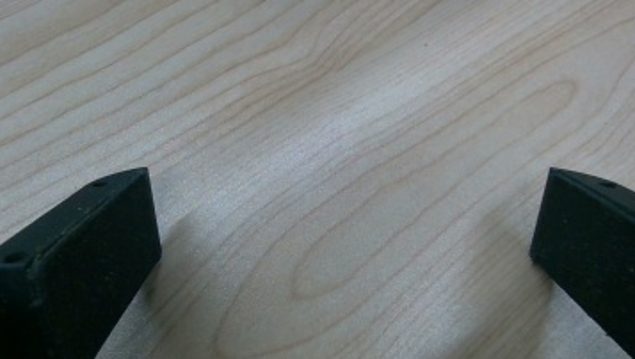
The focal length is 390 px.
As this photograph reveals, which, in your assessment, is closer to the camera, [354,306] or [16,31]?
[354,306]

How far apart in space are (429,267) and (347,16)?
0.08 meters

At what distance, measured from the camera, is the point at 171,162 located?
105 mm

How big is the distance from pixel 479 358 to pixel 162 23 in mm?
132

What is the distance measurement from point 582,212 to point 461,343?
39 mm

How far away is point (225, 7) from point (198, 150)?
54mm

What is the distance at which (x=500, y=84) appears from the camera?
0.384 ft

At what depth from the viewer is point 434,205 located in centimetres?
10.1

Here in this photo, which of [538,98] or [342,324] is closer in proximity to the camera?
[342,324]

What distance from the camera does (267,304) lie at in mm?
90

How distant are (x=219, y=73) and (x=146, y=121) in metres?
0.03

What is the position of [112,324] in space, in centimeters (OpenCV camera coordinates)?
(-3.7, 2.6, 6.8)

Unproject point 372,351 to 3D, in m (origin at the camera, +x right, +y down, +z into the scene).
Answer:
(0.012, 0.039, 0.086)

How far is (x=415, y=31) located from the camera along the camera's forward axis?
125 mm

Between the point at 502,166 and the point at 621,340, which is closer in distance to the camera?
the point at 621,340

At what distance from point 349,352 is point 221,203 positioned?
48mm

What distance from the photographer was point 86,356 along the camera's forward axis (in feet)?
0.20

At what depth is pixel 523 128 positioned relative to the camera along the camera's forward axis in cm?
11.1

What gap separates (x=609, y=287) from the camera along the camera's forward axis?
0.07 m

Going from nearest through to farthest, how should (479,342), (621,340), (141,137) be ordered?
(621,340), (479,342), (141,137)

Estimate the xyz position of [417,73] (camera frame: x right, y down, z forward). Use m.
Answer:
(0.030, -0.032, 0.118)

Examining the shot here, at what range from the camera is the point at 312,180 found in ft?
0.34

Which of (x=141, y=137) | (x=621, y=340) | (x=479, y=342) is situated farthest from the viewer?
(x=141, y=137)
